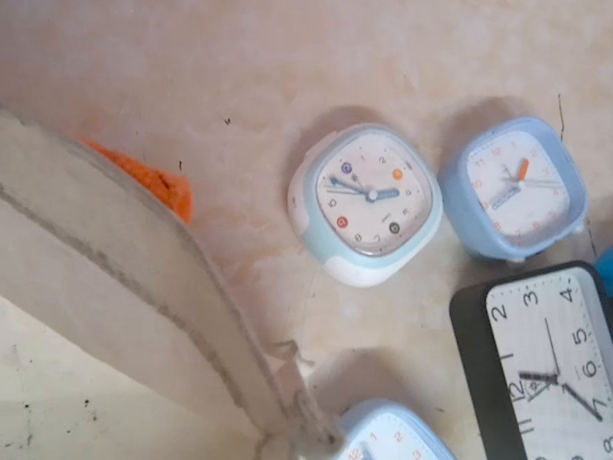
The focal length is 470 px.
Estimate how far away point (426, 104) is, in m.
0.377
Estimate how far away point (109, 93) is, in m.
0.338
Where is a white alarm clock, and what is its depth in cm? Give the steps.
Position in the image: (363, 192)
Edges: (315, 146), (411, 257)
Size in pixels = √((411 - 315)² + (257 - 146)²) = 147 px
True size ≈ 9.7 cm
Distance = focal length × true size / size in pixels = 470 × 9.7 / 147 = 31.0 cm
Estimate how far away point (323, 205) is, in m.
0.320
